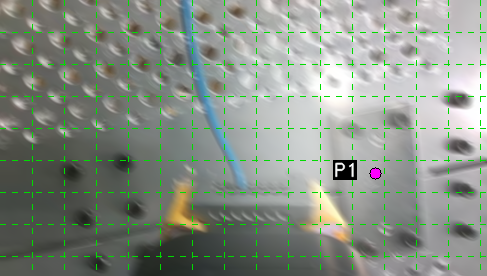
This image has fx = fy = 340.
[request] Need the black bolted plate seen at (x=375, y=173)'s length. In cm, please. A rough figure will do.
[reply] Looks like 10 cm.
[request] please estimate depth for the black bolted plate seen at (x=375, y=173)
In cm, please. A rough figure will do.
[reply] The depth is 22 cm.
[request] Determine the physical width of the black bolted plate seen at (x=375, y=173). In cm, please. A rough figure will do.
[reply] 5 cm
